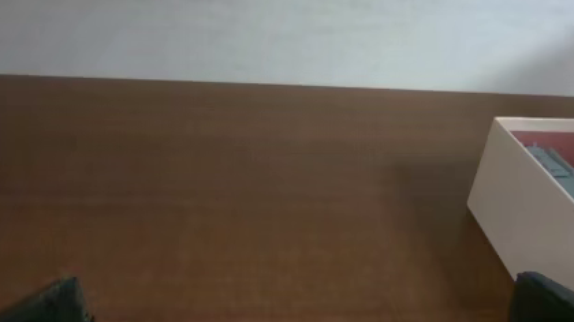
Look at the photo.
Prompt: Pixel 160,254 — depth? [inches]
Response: Depth: 13.3 in.

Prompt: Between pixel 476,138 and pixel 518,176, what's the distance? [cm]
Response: They're about 18.7 cm apart.

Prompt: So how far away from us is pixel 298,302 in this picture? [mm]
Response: Roughly 306 mm.

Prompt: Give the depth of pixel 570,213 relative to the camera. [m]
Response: 0.278 m from the camera.

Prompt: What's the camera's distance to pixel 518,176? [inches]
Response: Roughly 13.0 in.

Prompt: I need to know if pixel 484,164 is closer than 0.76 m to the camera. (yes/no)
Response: Yes

